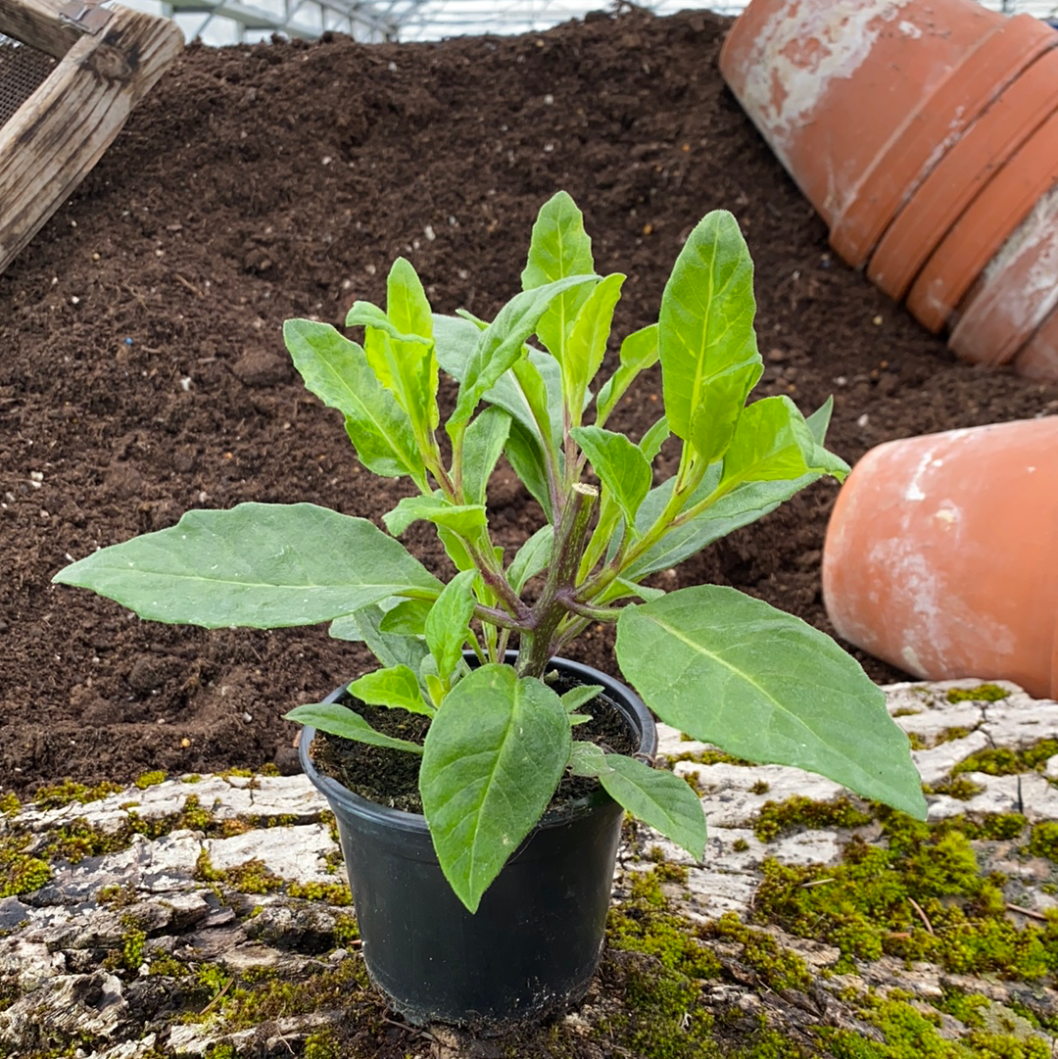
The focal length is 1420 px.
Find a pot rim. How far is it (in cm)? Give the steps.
Location: (549, 816)
Endpoints: (323, 794), (653, 721)
Size in the image = √((653 - 323)² + (794 - 721)²) = 338 px
Physical size ≈ 11.5 cm
Distance from the camera = focal length × physical size / size in the image = 1420 × 11.5 / 338 = 48.3 cm
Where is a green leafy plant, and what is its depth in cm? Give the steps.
Location: (563, 561)
Endpoints: (68, 567), (882, 695)
Size in the image = √((882 - 68)² + (695 - 567)²) = 824 px
Physical size ≈ 26.3 cm
Distance from the camera = focal length × physical size / size in the image = 1420 × 26.3 / 824 = 45.3 cm
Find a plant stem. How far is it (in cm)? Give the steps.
Location: (558, 579)
Endpoints: (529, 675), (586, 484)
Size in the image = √((586 - 529)² + (675 - 484)²) = 199 px
Physical size ≈ 6.9 cm
Distance from the camera = focal length × physical size / size in the image = 1420 × 6.9 / 199 = 49.2 cm
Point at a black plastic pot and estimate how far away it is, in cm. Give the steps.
Location: (508, 919)
Endpoints: (365, 961), (654, 747)
Size in the image = √((654 - 365)² + (961 - 747)²) = 360 px
Physical size ≈ 12.7 cm
Distance from the camera = focal length × physical size / size in the image = 1420 × 12.7 / 360 = 50.1 cm
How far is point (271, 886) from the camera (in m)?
0.600
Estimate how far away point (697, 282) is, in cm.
43.4
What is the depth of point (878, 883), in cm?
62.3
